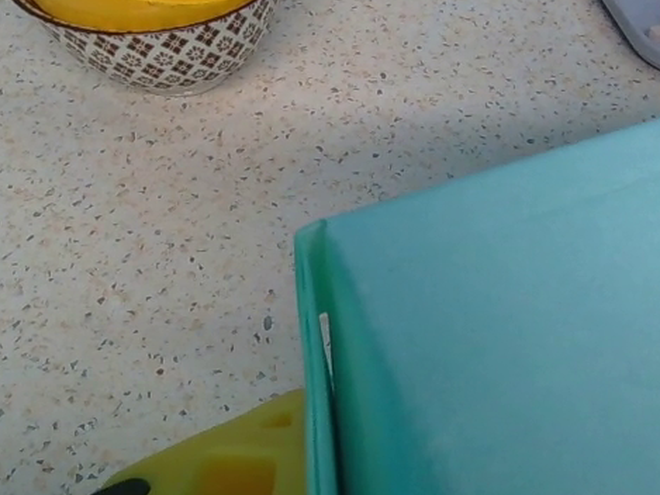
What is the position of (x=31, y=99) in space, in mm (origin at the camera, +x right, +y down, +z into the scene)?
(-143, -71, 264)

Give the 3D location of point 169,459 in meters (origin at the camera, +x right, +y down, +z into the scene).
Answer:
(-0.020, 0.026, 0.069)

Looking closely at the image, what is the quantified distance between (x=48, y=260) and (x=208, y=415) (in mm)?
92

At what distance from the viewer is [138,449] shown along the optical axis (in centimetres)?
18.5

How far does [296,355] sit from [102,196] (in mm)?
110

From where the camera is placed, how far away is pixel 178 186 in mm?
239

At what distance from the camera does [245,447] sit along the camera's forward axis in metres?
0.072

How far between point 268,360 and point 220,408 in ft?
0.075

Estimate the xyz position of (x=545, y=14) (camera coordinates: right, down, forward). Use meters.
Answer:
(0.122, -0.132, 0.299)

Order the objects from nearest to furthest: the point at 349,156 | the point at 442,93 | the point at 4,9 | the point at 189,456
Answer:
1. the point at 189,456
2. the point at 349,156
3. the point at 442,93
4. the point at 4,9

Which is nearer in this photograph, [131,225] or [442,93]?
[131,225]

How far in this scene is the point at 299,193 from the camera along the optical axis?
0.237m

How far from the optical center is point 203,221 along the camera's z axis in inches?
9.04

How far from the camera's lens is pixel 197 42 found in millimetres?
207

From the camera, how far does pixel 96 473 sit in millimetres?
182

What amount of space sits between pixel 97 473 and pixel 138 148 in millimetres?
136

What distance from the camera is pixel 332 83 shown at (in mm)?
270

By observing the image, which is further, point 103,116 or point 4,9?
point 4,9

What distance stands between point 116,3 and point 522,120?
184 mm

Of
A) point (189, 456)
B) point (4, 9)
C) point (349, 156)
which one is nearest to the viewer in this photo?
point (189, 456)

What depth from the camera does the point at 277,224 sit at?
229 millimetres

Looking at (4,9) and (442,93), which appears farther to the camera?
(4,9)

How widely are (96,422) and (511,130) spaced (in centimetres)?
21.2
